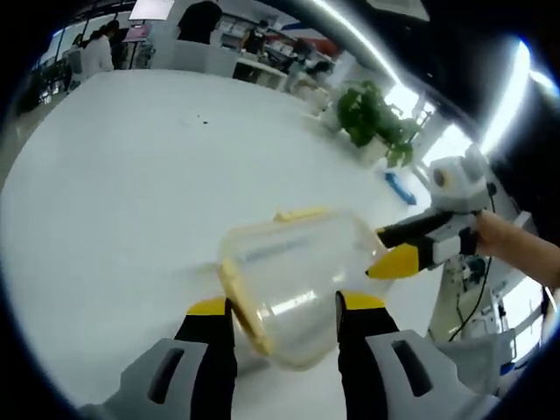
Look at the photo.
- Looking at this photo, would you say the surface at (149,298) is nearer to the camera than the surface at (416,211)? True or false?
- True
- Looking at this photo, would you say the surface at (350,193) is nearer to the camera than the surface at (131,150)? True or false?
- False
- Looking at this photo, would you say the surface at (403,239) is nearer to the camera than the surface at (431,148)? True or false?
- True
